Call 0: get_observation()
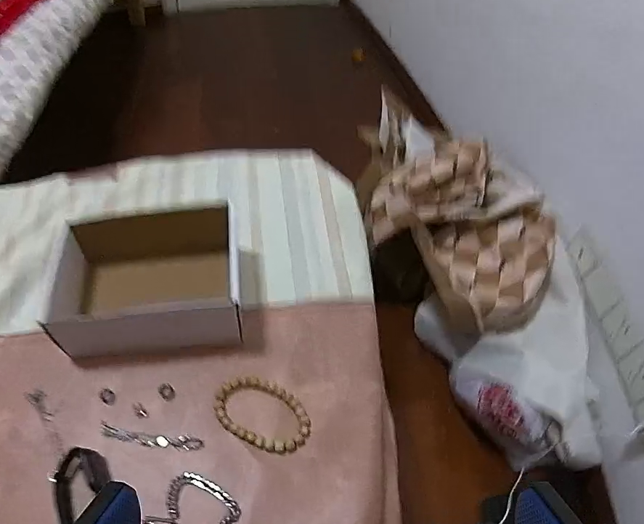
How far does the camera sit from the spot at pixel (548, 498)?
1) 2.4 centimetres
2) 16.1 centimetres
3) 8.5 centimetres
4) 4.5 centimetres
3
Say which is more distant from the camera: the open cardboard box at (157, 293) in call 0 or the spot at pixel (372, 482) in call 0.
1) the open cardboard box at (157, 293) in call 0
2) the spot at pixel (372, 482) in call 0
1
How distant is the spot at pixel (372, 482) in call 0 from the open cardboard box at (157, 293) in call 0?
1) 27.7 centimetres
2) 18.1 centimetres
1
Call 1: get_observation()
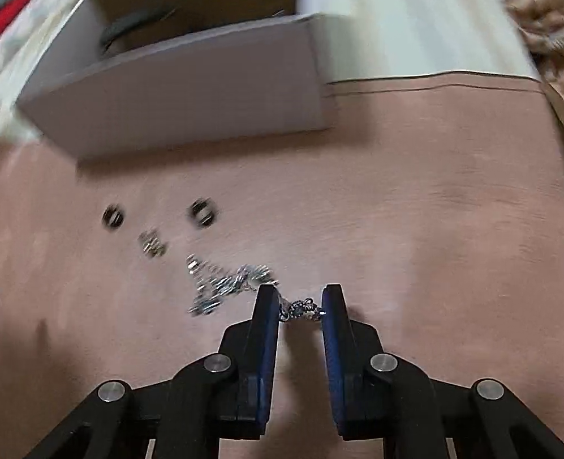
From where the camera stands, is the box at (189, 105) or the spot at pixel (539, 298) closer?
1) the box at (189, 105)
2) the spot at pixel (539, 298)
2
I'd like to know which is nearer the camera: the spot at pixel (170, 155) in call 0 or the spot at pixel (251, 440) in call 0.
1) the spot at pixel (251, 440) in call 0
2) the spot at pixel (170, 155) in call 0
1
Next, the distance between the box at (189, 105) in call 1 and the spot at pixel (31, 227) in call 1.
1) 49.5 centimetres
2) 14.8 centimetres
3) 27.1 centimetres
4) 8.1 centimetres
2
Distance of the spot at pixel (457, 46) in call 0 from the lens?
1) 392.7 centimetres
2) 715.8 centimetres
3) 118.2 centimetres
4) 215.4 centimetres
3
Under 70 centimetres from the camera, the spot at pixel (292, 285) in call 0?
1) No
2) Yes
2
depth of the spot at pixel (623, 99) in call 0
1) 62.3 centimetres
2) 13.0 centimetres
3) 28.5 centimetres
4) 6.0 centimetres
1
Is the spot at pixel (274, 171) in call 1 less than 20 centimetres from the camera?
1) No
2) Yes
2
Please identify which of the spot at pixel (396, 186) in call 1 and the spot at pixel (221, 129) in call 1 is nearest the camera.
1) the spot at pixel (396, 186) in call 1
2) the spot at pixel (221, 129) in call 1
1
